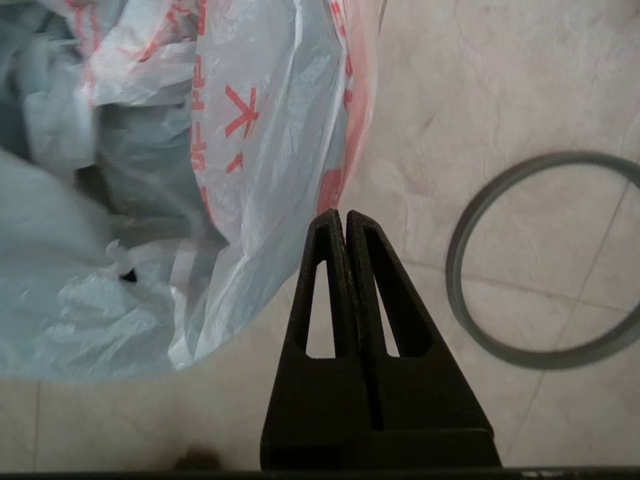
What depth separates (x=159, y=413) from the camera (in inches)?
20.93

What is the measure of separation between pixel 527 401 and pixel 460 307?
0.537 ft

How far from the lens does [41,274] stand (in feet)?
0.628

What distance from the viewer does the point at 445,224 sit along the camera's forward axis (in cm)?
46.8

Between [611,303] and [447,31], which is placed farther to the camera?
[611,303]

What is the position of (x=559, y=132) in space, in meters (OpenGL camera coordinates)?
(0.238, 0.107, -0.430)

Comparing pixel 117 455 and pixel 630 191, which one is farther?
pixel 117 455

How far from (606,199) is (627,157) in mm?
47

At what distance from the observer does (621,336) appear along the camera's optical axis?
507mm

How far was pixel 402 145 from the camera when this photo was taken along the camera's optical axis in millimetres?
439

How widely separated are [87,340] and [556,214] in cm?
46.0

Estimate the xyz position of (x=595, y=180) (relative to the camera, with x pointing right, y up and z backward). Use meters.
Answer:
(0.290, 0.063, -0.455)

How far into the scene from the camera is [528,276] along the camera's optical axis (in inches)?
19.22

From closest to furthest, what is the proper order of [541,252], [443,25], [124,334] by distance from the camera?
[124,334] < [443,25] < [541,252]

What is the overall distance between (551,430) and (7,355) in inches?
23.16

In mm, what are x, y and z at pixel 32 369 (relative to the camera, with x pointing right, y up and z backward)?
(-139, -62, -202)

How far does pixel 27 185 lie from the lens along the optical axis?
199 millimetres

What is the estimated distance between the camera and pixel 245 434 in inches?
21.46

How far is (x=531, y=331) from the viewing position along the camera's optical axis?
508 mm

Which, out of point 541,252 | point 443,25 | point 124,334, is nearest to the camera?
point 124,334

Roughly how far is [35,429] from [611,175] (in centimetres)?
74.6

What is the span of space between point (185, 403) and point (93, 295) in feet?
1.274
